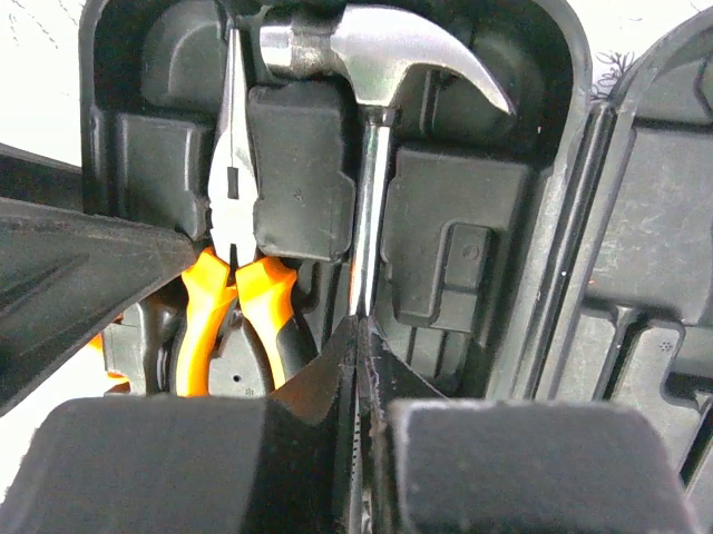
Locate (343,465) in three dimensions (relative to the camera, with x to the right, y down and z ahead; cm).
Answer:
(-0.2, 2.8, 6.3)

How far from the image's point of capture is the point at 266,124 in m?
0.127

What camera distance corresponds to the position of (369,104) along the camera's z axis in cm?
12.1

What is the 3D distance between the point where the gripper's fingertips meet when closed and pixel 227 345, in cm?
5.0

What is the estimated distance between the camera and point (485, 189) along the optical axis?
0.123m

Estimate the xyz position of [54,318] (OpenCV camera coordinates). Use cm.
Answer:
(-8.4, 1.3, 11.8)

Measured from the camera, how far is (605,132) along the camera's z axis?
115mm

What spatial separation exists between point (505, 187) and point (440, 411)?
10.0 centimetres

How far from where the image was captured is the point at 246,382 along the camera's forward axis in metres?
0.163

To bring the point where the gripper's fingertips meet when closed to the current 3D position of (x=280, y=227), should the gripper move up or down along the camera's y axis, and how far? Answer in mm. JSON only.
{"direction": "up", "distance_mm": 33}

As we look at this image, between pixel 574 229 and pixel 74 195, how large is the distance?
0.162 meters

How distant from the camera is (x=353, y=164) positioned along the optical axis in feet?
0.431

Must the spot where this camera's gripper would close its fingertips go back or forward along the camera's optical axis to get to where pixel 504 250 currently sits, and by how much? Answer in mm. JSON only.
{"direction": "back", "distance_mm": 23}

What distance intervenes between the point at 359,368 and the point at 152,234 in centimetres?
8.1

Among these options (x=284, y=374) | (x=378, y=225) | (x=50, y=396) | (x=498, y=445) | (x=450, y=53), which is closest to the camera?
(x=498, y=445)

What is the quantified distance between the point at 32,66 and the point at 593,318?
0.215 metres

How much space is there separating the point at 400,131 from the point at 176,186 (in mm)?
74

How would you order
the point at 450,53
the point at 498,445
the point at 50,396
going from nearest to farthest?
the point at 498,445 < the point at 450,53 < the point at 50,396

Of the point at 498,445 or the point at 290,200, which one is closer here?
the point at 498,445

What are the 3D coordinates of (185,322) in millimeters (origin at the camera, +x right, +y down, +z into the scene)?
(-65, 19, 162)

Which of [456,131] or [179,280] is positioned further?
[179,280]

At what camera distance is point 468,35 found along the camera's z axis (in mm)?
115

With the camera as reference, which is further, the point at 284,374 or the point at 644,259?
the point at 284,374

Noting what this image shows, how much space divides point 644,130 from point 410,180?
0.067 m

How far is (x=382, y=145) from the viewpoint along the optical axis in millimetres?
124

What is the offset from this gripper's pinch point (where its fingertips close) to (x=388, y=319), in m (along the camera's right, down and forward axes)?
(0.010, -0.002, 0.001)

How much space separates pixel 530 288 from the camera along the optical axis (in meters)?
0.128
